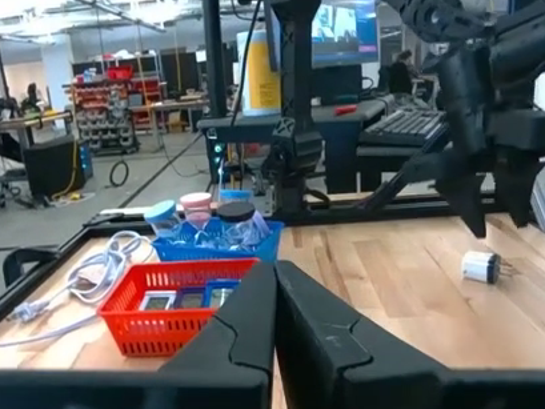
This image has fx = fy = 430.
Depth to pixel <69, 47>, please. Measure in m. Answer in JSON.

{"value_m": 4.643}

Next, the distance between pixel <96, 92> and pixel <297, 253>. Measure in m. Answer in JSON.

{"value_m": 4.696}

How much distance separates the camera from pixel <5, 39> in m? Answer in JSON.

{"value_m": 4.488}

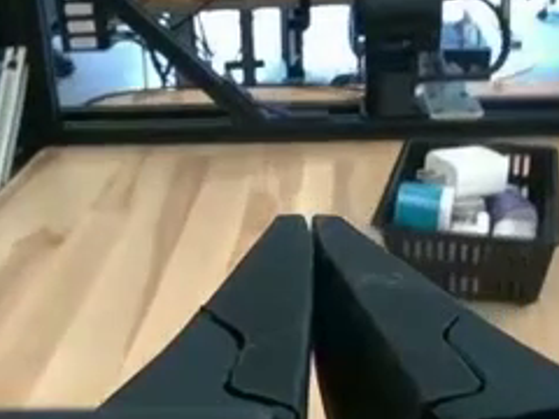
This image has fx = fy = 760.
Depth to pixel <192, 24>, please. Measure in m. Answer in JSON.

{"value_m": 1.737}

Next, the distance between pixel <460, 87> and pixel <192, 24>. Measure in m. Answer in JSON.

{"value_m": 1.070}

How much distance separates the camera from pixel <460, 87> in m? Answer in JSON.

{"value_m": 0.790}

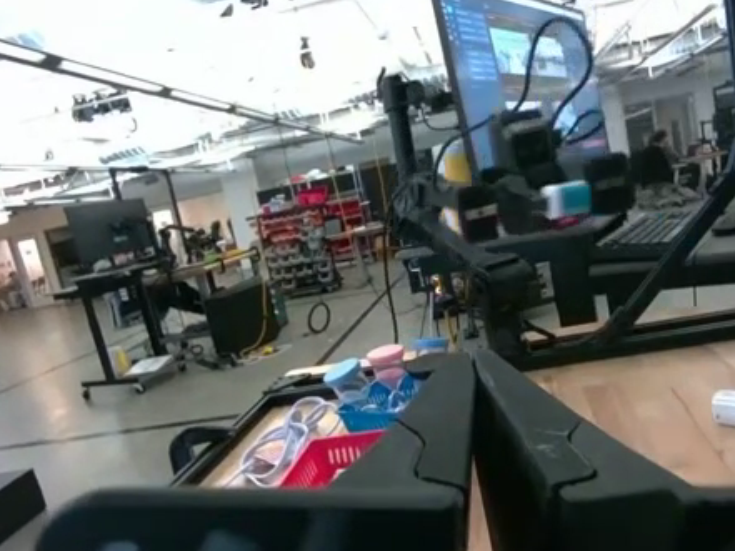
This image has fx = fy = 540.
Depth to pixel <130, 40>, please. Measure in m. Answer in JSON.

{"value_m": 4.297}

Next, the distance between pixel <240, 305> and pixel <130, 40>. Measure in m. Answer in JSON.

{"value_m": 2.184}

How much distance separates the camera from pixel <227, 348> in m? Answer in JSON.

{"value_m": 4.265}

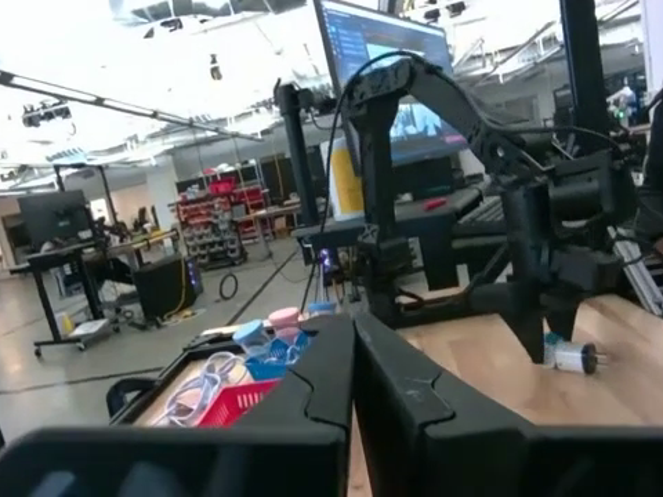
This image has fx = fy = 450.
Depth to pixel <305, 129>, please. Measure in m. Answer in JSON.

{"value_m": 1.254}

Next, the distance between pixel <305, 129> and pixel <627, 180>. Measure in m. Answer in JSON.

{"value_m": 0.915}

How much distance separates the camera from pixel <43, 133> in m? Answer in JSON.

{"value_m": 4.854}

